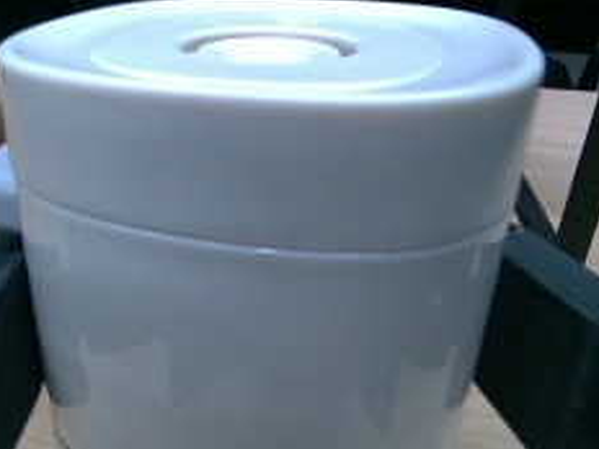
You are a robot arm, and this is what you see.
What's the straight distance from the point at <122, 383> over to the white-lidded jar at <264, 241>? Roughly is fine.
Answer:
1 inch.
